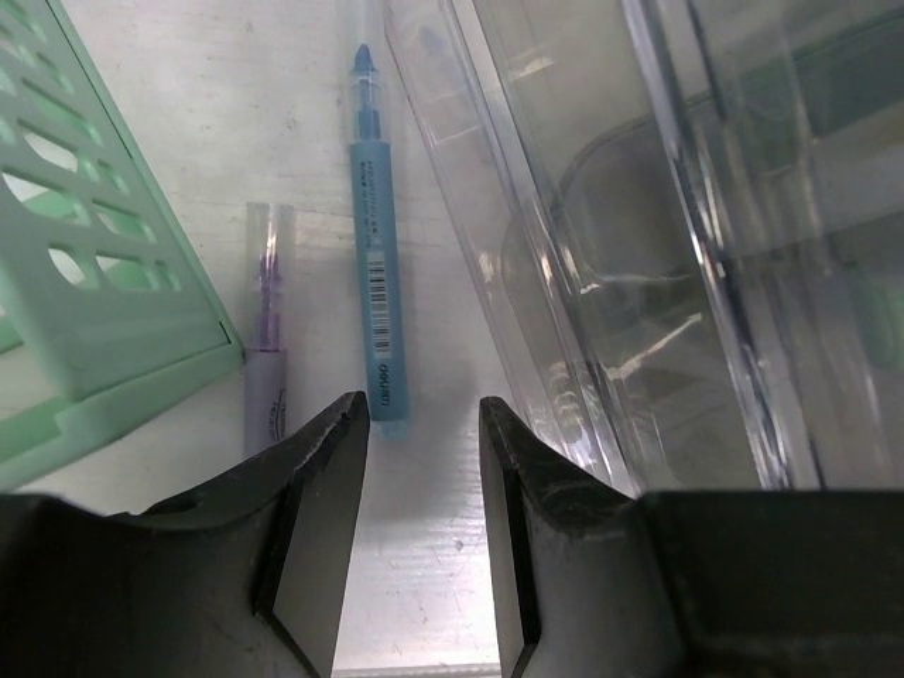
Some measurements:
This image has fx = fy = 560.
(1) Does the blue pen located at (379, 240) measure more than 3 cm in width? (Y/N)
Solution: N
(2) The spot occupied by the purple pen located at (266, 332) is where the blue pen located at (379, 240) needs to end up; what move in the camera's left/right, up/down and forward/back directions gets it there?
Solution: 3.0 cm left, then 2.5 cm down, then 0.4 cm back
